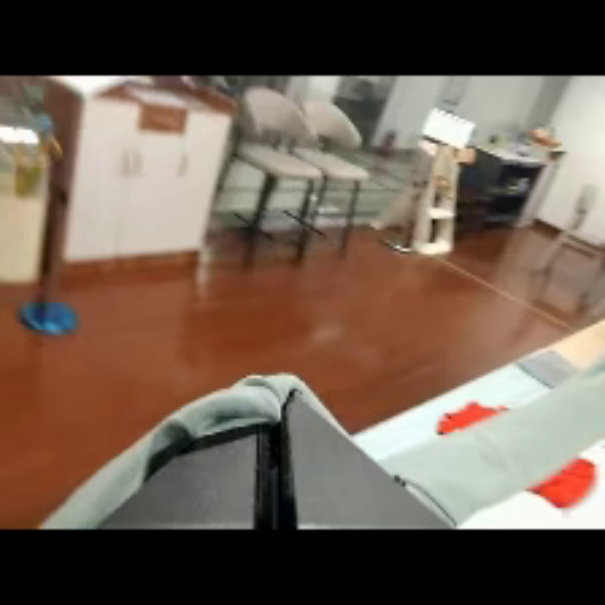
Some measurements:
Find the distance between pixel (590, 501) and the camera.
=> 1.41 m
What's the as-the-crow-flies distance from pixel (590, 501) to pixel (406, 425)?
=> 0.42 m
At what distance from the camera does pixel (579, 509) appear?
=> 1.37 m
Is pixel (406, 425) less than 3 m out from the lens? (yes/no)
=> Yes
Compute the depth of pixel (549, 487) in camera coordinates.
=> 1.40 m
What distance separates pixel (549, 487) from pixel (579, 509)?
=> 0.07 m
